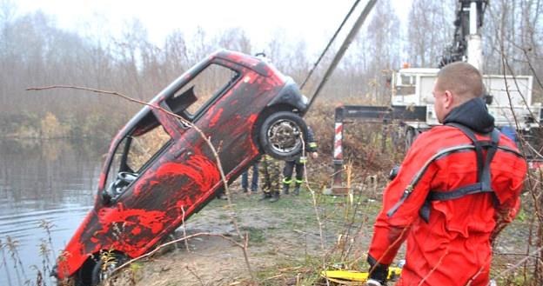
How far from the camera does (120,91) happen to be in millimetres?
32875

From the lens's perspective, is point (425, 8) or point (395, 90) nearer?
point (395, 90)

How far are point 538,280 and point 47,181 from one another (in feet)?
52.5

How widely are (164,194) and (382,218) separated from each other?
3395mm

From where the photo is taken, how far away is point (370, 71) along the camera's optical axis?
86.7 feet

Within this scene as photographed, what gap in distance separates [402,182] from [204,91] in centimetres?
1838

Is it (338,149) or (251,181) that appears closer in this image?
(338,149)

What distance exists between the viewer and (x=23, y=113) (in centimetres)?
4038

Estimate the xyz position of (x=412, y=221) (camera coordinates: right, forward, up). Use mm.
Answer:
(599, 1983, -334)

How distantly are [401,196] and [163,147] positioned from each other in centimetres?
357

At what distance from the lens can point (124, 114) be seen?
33.9 metres

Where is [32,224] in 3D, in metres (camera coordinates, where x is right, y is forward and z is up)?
(-4.71, 9.18, -1.61)

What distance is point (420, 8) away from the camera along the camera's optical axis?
29.2 meters

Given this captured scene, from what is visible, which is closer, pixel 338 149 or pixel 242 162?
pixel 242 162

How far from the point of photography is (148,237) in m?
5.05

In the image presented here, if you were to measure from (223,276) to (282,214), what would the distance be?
10.5 feet

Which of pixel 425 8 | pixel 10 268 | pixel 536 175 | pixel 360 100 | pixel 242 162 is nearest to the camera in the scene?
pixel 536 175

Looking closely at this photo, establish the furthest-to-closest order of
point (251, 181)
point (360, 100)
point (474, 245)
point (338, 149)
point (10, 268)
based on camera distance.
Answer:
point (360, 100)
point (251, 181)
point (338, 149)
point (10, 268)
point (474, 245)

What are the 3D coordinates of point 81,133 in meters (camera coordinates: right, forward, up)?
(-15.50, 37.97, 0.78)

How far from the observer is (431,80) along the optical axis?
464 inches

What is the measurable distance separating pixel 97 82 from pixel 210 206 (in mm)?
38089

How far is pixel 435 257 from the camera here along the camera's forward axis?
6.68 ft

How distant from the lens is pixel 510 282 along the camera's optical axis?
299 cm
